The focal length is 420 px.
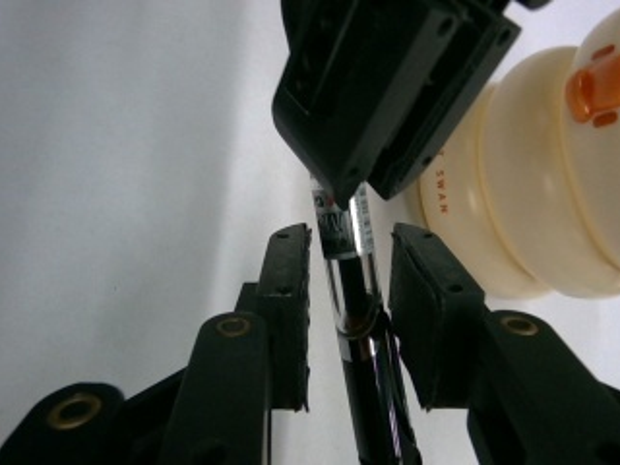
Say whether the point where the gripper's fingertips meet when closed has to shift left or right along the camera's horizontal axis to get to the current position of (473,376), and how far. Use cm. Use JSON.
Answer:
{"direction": "right", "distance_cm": 1.8}

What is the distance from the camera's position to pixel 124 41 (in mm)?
135

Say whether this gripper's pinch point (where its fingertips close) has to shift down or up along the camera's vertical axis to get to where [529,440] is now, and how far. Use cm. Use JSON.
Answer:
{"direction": "down", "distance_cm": 1.9}

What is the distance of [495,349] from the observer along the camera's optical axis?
0.205 ft

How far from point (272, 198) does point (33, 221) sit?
0.240 feet

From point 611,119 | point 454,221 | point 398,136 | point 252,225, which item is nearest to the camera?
point 398,136

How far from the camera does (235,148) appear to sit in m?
0.149

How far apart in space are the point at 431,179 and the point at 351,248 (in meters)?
0.096

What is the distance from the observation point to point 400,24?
0.198 feet

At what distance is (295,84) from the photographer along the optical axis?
0.079 metres

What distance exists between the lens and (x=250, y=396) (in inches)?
2.18

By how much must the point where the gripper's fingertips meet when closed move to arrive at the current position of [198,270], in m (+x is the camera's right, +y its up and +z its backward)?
(-0.046, -0.006, -0.024)

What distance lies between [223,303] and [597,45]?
142 millimetres

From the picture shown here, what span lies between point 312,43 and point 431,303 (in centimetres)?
4.9

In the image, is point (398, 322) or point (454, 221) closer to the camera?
point (398, 322)

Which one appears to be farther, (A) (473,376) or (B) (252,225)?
(B) (252,225)

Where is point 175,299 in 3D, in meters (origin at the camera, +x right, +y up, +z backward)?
(-0.042, -0.021, -0.131)

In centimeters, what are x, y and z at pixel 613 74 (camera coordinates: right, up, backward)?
(8.5, 4.4, -11.6)

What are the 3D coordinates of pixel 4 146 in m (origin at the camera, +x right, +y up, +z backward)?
(-0.083, 0.023, -0.114)

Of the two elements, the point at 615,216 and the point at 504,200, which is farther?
the point at 504,200

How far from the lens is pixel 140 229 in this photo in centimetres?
12.9

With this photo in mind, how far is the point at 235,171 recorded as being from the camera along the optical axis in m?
0.148

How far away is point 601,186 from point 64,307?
157 millimetres

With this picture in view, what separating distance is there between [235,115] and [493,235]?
0.350ft

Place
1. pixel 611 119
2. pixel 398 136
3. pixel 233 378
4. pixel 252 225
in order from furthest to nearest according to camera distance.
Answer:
pixel 252 225 > pixel 611 119 > pixel 398 136 > pixel 233 378

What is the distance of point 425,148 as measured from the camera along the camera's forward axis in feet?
0.275

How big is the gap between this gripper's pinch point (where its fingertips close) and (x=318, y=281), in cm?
4.8
